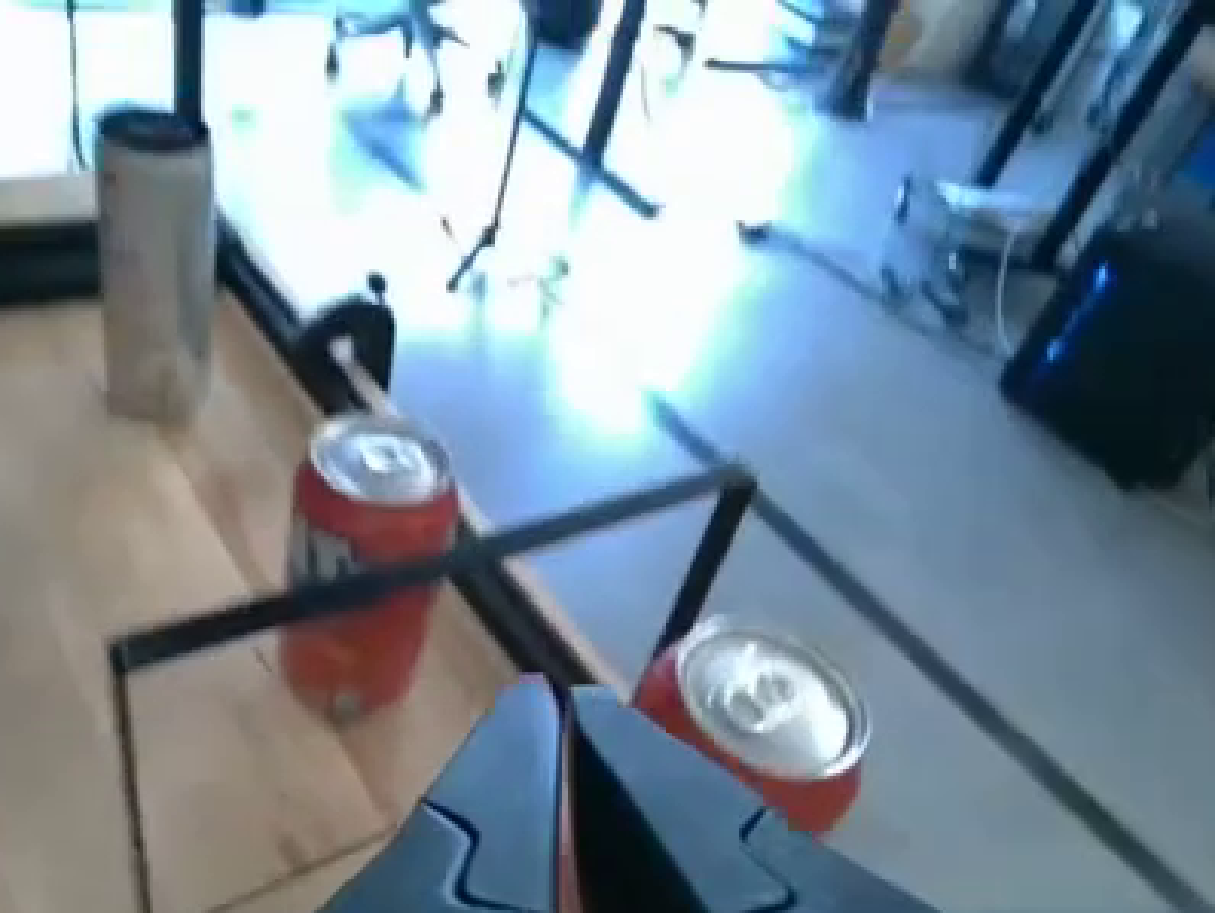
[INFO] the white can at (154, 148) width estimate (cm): 5.4
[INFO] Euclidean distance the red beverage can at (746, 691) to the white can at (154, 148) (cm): 38.1
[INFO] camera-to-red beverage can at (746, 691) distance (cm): 26.5
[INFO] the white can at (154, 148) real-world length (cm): 16.1
